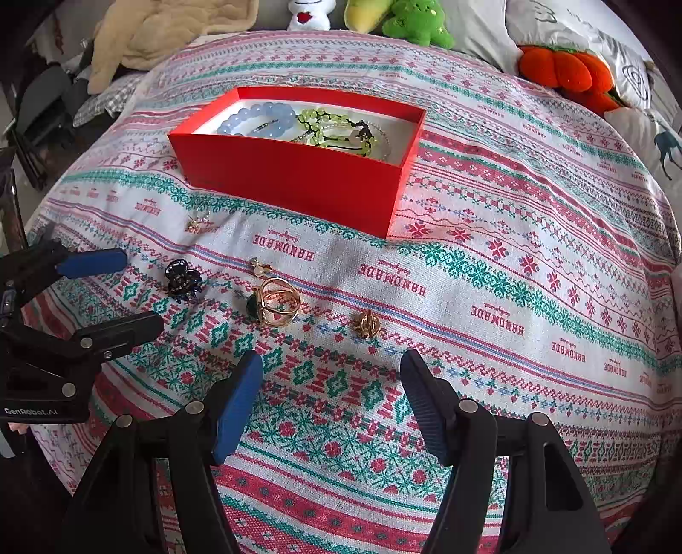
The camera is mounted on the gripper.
If this photo were flipped left-to-right, on which side would the gold star pendant appear, right or left?

right

From which side should air be blown at the cloth at pixel column 511, row 298 to move it away from the photo's middle, right or left?

left

Sorting detections by x descending, would the gold star pendant come after or before an object sitting exactly at the image centre?

after

